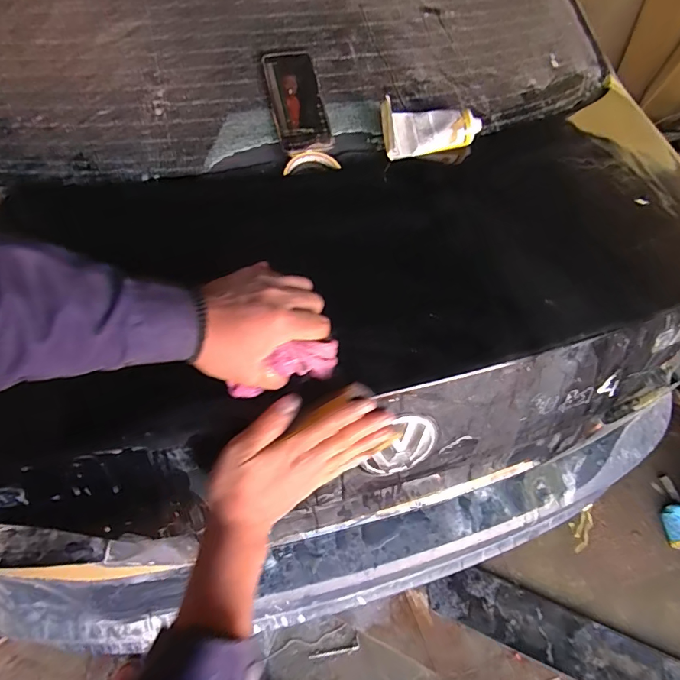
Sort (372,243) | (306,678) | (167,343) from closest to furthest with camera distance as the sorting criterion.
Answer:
(167,343)
(372,243)
(306,678)

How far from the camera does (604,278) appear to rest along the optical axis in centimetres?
56.1

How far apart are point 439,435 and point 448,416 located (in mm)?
31

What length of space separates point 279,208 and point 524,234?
0.329 meters

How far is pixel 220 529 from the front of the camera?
0.396 metres

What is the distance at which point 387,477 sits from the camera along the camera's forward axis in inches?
21.53

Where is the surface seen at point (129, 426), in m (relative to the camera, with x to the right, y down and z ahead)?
(-0.213, 0.088, 0.440)

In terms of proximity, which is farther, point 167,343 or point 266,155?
point 266,155

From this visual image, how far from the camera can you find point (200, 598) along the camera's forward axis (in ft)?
1.207

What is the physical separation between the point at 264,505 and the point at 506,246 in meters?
0.426

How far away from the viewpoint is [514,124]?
709 mm

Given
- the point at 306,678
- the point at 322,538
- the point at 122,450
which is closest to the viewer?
the point at 122,450

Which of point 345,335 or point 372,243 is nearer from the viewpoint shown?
point 345,335

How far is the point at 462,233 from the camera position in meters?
0.565

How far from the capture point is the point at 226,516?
0.400 metres

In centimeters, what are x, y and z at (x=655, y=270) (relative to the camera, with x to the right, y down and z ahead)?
(42.4, -9.3, 58.3)

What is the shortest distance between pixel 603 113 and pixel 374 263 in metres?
0.544

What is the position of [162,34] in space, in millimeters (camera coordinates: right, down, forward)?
(-263, -454, 644)

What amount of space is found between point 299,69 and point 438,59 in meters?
0.226

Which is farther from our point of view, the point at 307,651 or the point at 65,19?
the point at 307,651

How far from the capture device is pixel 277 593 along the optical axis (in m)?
0.699

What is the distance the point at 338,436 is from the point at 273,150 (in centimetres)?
42.2

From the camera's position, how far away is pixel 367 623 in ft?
4.008
